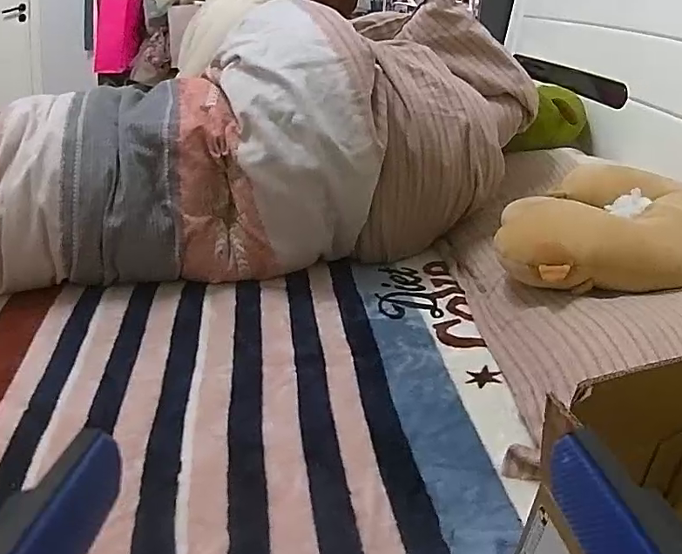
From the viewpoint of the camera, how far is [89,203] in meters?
0.580

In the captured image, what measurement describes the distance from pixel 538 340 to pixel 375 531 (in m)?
0.261

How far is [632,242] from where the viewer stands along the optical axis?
0.528 m

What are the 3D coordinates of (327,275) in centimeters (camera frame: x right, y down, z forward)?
(-1.8, -0.2, 73.9)

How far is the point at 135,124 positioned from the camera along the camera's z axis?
0.610 metres

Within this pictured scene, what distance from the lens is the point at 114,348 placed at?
21.70 inches

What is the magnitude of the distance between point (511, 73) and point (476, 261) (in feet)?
0.928

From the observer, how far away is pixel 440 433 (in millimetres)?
467

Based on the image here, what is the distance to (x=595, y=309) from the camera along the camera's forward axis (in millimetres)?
504

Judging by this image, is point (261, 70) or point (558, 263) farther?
point (261, 70)

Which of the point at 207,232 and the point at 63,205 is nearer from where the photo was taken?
the point at 63,205

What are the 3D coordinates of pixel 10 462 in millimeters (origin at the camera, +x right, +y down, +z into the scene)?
(-286, 160, 380)

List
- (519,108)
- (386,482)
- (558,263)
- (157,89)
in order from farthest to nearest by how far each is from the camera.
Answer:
(519,108) → (157,89) → (558,263) → (386,482)

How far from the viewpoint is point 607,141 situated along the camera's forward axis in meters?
0.964

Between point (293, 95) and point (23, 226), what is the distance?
14.08 inches

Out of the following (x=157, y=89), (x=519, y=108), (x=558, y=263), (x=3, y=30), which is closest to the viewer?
(x=558, y=263)

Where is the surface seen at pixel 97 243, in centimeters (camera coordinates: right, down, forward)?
(-29.6, -4.1, 60.2)

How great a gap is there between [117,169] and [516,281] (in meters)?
0.496

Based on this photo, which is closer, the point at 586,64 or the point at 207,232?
the point at 207,232

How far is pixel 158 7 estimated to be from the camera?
7.910 feet

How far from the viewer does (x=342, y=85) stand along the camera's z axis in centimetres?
59.0

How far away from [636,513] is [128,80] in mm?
2798

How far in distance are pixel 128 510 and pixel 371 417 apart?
0.769 ft
